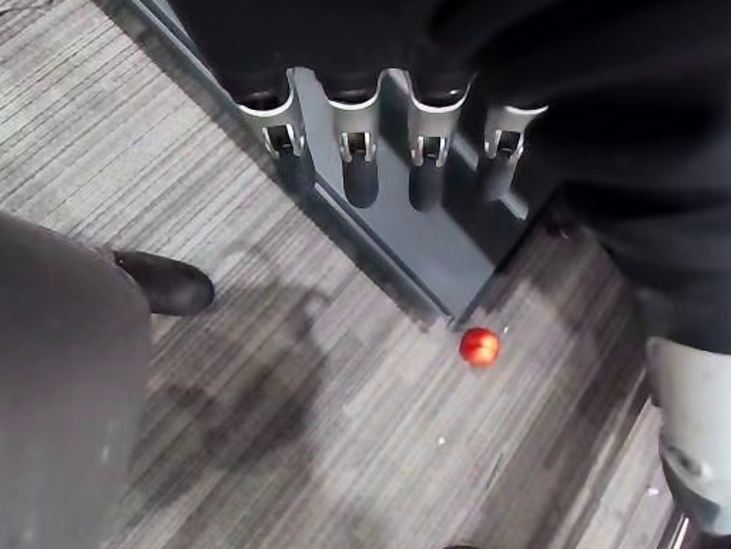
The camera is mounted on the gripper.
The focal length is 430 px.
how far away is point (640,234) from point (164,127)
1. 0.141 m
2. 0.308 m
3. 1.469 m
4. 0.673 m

4

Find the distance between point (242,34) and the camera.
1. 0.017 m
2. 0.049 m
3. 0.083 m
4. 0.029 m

3

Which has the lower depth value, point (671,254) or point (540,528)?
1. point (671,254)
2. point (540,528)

1

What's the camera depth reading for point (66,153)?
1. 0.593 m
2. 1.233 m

1

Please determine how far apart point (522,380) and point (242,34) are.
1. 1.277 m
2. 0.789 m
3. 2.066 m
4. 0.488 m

2

